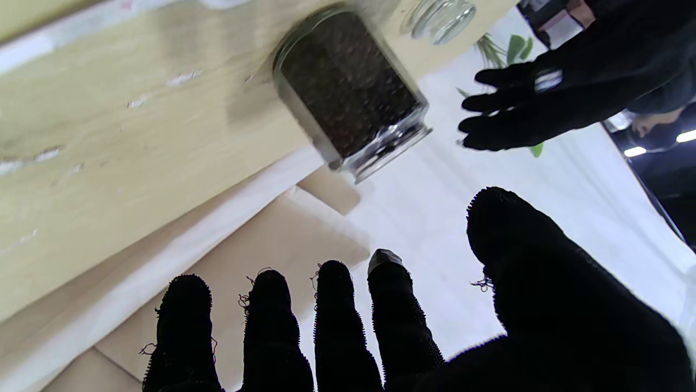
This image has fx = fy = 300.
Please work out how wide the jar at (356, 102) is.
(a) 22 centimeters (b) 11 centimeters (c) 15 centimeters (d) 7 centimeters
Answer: (b) 11 centimeters
